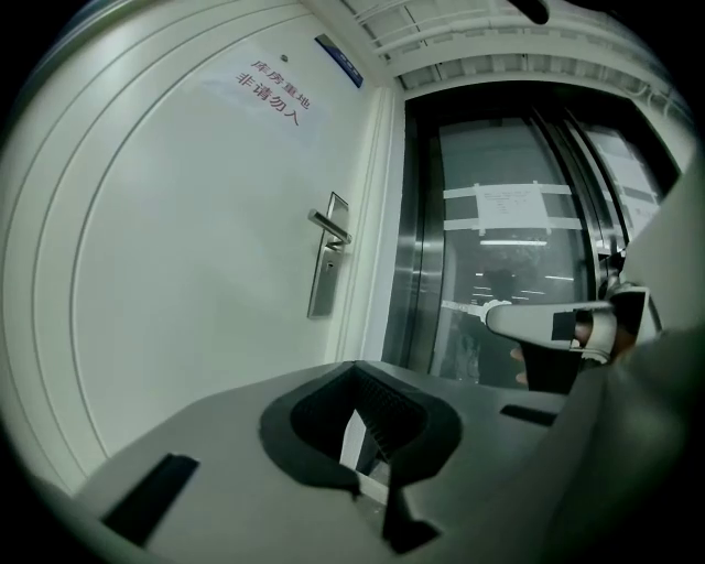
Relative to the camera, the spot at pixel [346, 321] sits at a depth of 44.1 centimeters.
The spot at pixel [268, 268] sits 29.8 centimeters from the camera.
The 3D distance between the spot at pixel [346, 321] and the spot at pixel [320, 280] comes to 13.6 centimeters.
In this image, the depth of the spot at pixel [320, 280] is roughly 39.1 centimeters.
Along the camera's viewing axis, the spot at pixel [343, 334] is 43.5 centimeters out.
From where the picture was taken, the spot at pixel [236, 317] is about 25.1 centimeters away.
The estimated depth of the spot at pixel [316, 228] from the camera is 38.6 centimeters.
